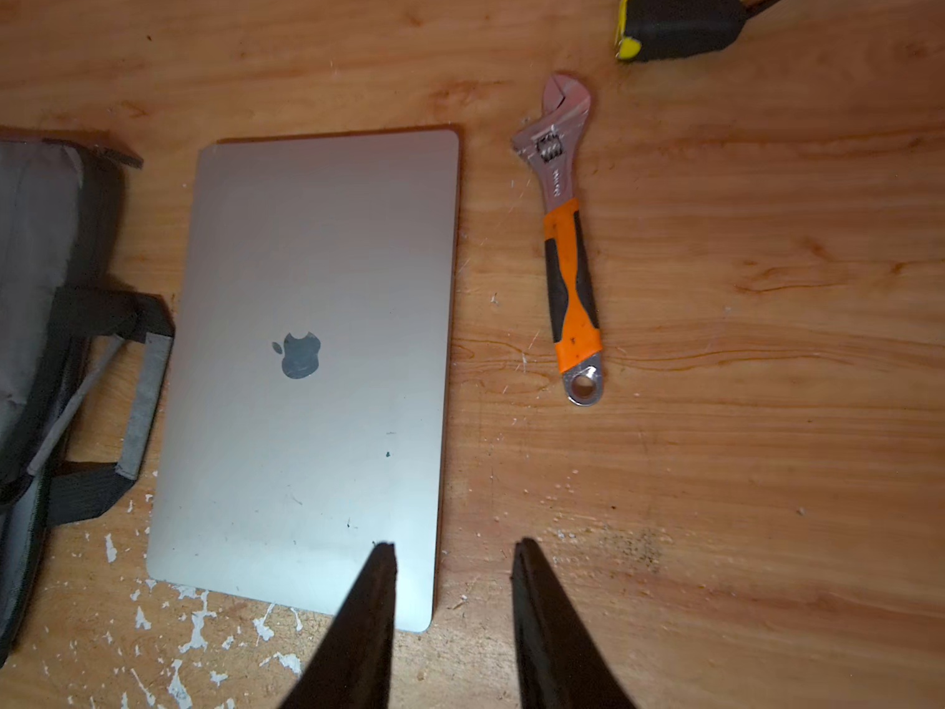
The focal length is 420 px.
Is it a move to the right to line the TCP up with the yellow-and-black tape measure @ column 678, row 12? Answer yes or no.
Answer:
yes
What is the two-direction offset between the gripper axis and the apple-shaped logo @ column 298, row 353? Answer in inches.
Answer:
left by 4.7in, then down by 2.6in
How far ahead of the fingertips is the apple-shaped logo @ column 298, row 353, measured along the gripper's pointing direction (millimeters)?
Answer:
203mm
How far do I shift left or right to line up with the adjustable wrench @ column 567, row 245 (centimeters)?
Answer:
right by 6.6cm
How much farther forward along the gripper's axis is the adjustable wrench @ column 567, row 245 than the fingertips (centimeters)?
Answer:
19.3cm
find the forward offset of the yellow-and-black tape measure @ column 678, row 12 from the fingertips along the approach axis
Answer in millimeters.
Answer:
238mm
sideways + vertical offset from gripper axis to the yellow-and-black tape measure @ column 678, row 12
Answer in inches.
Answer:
right by 5.0in, then up by 5.2in
